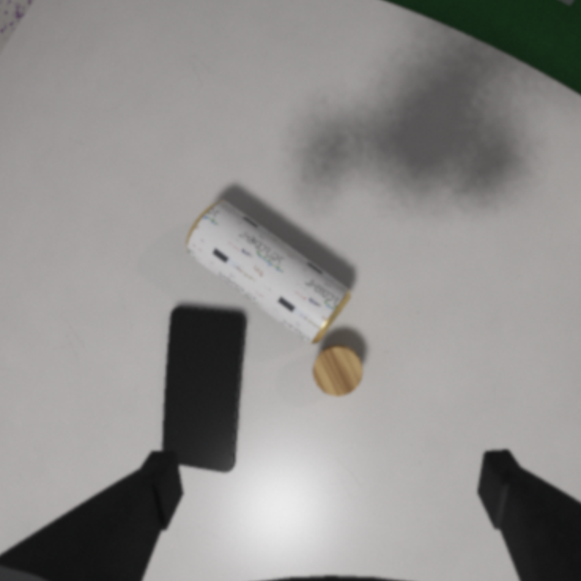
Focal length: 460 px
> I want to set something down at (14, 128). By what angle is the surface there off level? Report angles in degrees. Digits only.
0
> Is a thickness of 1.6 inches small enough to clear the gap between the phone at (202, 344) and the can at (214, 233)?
no
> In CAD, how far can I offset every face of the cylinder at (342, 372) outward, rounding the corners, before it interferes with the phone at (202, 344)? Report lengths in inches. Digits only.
2.4
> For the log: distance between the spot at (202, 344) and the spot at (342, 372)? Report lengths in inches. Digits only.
4.9
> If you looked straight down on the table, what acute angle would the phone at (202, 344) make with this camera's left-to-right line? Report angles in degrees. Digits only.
84
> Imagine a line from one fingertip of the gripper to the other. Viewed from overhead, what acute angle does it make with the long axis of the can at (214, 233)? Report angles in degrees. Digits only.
36
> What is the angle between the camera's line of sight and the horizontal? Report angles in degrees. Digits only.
83
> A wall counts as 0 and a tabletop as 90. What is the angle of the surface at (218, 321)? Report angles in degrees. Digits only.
90
